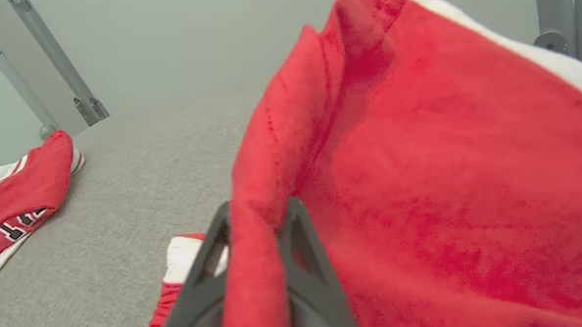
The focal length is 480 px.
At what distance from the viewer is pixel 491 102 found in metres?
0.14

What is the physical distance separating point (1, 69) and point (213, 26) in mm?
517

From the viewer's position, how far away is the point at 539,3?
1.966 feet

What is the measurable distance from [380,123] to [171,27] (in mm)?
832

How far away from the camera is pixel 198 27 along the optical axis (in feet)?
2.84

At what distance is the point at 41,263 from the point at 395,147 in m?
0.33

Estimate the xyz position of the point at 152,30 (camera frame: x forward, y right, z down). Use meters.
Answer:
(0.927, -0.269, -0.259)

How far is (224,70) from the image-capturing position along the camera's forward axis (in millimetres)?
905

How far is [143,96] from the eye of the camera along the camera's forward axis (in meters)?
1.06

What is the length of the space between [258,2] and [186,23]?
0.562ft

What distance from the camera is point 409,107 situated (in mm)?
144

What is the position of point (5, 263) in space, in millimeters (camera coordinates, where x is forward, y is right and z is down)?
(385, -240, 85)

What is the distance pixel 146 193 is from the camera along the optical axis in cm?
37.8

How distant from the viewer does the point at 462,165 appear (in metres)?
0.13

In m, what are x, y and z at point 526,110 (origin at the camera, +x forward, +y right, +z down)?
(0.140, 0.064, -0.015)

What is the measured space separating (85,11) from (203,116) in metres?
0.67

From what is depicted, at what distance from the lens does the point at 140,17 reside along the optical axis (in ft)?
3.00
